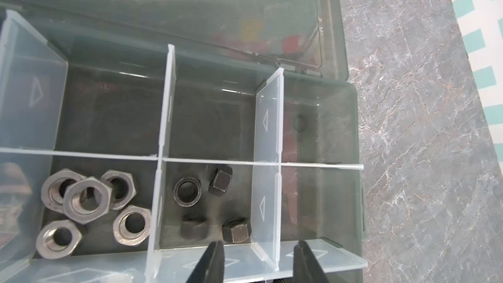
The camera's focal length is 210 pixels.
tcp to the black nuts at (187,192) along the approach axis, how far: Roughly 2.7 inches ahead of the tips.
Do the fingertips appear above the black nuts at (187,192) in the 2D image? No.
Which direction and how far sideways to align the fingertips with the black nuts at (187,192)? Around 2.1 inches left.
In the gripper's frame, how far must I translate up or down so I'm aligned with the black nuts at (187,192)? It's 1.0 inches down in the gripper's frame.
